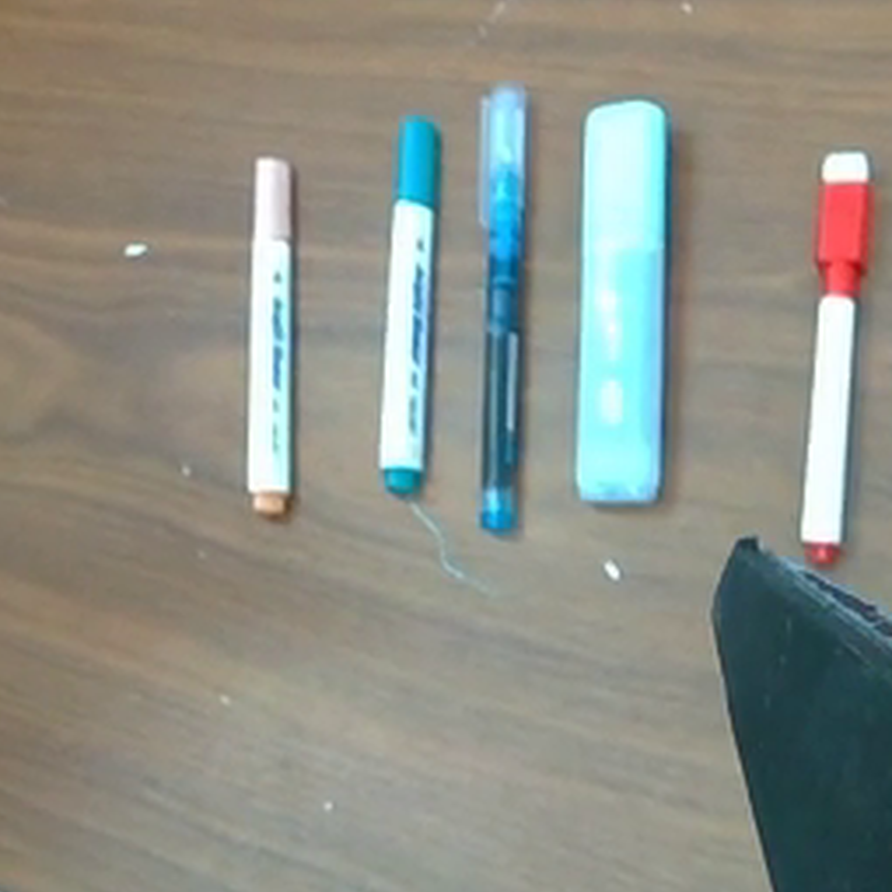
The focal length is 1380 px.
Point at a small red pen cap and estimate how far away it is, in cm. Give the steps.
Pixel: (841, 232)
Edge pixels: (843, 152), (843, 292)
Span in pixels = 292 − 152 = 140 px
Actual span ≈ 3.9 cm
Distance = focal length × actual span ÷ span in pixels = 1380 × 3.9 ÷ 140 = 38.4 cm
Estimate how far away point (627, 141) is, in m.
0.399
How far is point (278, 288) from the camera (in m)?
0.459
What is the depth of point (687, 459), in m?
0.388
